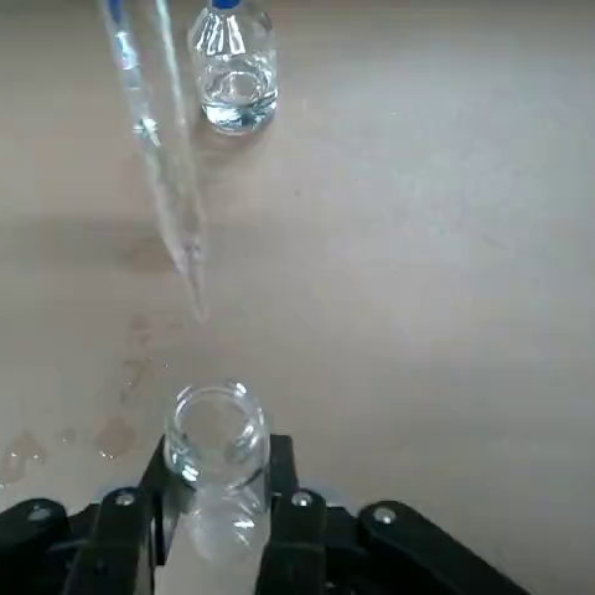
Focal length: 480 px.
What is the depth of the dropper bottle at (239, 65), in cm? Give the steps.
Physical size ~ 5.6 cm
Edge pixels: (194, 71), (276, 61)
Size in the image = sqrt((276 - 194)**2 + (71 - 61)**2) = 83 px
Distance from the camera = focal length * physical size / size in the image = 480 * 5.6 / 83 = 32.4 cm
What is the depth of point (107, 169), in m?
0.35
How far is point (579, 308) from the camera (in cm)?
27.8
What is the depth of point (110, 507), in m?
0.10
